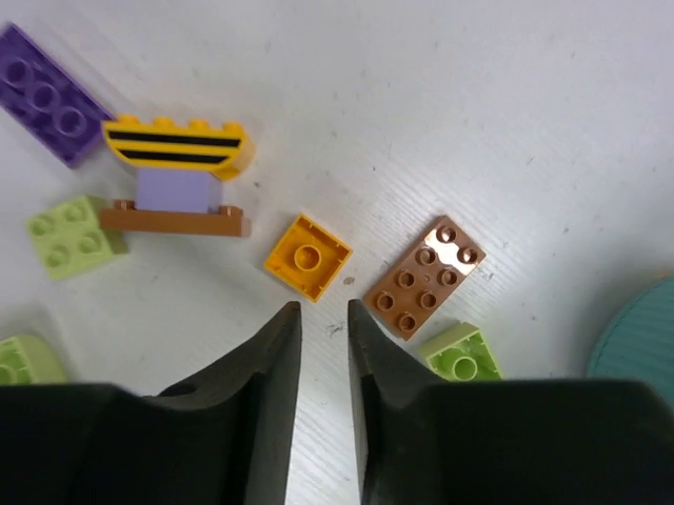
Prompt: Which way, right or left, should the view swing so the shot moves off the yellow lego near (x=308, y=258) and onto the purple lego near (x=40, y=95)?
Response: left

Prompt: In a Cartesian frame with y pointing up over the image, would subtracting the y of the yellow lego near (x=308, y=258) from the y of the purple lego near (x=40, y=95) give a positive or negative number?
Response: positive

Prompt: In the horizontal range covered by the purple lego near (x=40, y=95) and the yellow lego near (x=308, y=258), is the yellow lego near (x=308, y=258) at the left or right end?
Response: right

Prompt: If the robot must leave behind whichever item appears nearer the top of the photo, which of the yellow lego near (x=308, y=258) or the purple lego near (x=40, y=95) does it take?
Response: the yellow lego

